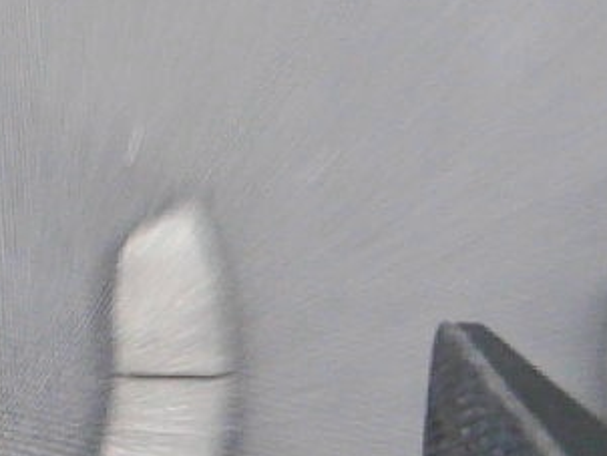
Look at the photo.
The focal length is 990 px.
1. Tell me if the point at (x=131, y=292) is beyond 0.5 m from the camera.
nope
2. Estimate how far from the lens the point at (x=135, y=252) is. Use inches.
13 in
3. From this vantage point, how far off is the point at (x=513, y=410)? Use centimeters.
10 cm
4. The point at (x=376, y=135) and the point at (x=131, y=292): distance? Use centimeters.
10 cm
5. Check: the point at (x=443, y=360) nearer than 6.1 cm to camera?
nope
